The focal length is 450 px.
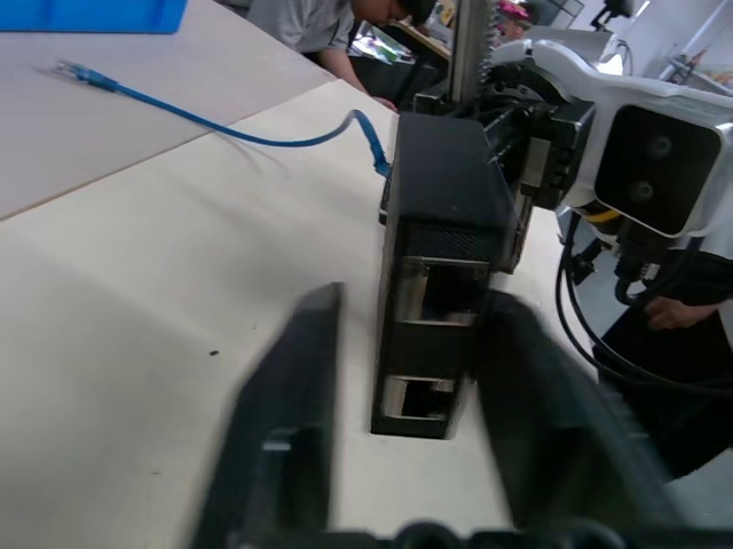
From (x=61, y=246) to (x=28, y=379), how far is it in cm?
7.7

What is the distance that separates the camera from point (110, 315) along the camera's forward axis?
0.686 ft

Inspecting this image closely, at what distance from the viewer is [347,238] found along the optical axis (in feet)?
1.163

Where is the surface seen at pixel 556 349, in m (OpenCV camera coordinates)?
(0.033, 0.013, 0.079)

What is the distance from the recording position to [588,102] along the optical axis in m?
0.171

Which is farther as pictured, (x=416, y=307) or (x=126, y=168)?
(x=126, y=168)

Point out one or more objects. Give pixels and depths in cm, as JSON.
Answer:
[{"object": "box", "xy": [441, 217], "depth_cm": 7.6}, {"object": "person", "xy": [308, 23], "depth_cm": 139.6}]

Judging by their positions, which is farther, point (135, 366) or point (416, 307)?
point (135, 366)

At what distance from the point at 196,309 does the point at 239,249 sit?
0.203 ft

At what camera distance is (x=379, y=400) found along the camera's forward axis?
96mm

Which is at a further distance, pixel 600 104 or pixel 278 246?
pixel 278 246

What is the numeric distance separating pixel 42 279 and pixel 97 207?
0.063 m

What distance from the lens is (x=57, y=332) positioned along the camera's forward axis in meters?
0.192

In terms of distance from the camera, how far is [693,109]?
0.148 metres

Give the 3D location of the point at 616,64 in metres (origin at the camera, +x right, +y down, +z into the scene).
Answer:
(0.114, -0.097, 0.204)

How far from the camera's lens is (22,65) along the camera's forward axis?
317 millimetres

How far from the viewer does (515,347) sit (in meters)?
0.080

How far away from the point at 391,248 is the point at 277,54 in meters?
0.631
